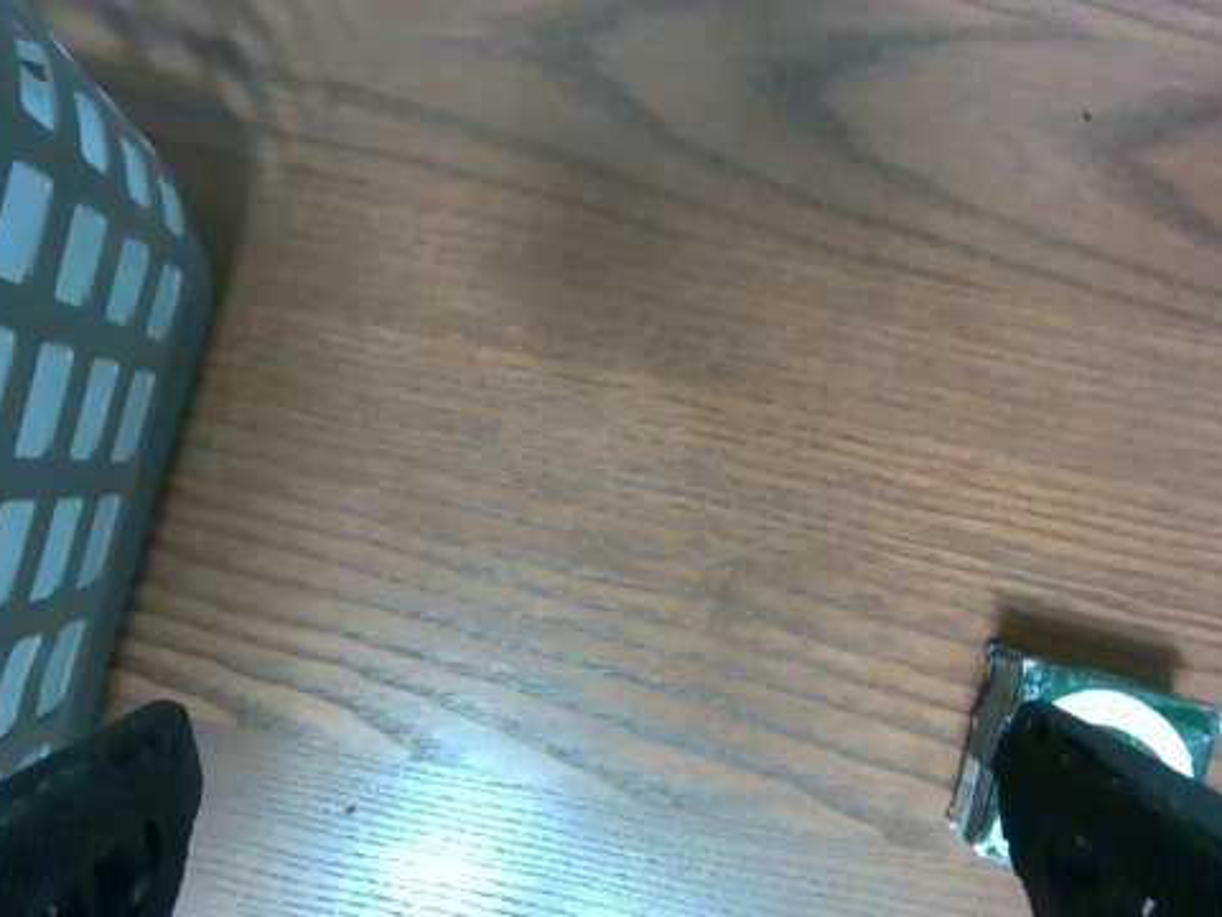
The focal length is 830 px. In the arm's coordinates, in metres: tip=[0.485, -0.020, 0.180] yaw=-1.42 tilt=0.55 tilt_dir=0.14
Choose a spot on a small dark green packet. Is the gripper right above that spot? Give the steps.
Small dark green packet: pixel (1169, 724)
Spot straight below the gripper: (579, 610)
Gap right in the image ≈ 0.178 m
Gap up in the image ≈ -0.030 m
Image right, in the arm's axes = (cos(yaw), sin(yaw)) = (cos(-1.42), sin(-1.42)) = (0.150, -0.989)
Image up, in the arm's axes = (-sin(yaw), cos(yaw)) = (0.989, 0.150)
Move = gap right * image right + gap up * image up = 0.178 * (0.150, -0.989) + (-0.030) * (0.989, 0.150) = (-0.003, -0.181) m
Target = tip + move = (0.485, -0.020) + (-0.003, -0.181) = (0.482, -0.201) m
Length of the move = sqrt((-0.003)^2 + (-0.181)^2) = 0.181 m
Lined up (within 0.02 m)? 0.181 >= 0.02, so no
